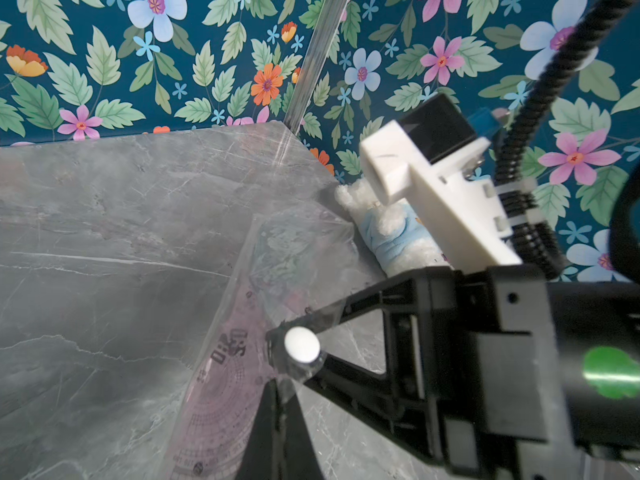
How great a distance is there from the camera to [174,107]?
18.92 inches

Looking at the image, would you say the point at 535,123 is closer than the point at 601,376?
No

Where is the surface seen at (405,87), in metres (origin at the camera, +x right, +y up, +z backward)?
(0.158, 0.274, -0.543)

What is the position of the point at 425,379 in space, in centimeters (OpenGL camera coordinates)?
(3.9, -5.0, -11.0)

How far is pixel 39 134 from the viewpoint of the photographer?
0.356 metres

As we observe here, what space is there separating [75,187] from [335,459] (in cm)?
45.8

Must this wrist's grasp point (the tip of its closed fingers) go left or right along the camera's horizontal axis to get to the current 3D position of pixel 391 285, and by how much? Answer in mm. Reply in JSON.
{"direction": "right", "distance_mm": 44}

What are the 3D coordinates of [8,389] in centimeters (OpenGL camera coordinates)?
(-27.0, -12.2, -19.6)

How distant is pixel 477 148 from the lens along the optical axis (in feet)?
0.435

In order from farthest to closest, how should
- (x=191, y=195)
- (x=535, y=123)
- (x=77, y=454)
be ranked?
1. (x=191, y=195)
2. (x=77, y=454)
3. (x=535, y=123)

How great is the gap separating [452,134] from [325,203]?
1.369 ft

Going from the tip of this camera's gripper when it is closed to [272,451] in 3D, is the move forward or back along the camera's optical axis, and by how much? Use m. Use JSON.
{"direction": "back", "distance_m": 0.031}

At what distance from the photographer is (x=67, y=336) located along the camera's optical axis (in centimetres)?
23.6

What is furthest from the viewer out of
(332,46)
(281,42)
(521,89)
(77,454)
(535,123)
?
(332,46)

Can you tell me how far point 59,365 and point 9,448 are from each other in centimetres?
6.1

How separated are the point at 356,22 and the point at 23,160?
2.020 ft

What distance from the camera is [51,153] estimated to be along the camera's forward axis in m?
0.342

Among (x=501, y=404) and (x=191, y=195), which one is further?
(x=191, y=195)

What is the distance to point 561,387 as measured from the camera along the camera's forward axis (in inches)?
3.72

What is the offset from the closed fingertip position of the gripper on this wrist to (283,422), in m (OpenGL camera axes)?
(0.003, 0.005, 0.022)

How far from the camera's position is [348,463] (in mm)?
293

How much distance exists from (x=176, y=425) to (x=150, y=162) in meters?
0.367

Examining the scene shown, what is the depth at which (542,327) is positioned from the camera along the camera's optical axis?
0.325 feet

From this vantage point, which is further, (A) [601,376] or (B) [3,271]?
(B) [3,271]

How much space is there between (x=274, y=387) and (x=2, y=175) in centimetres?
46.4

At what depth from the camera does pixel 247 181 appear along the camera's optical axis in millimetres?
490

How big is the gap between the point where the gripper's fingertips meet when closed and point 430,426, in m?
0.055
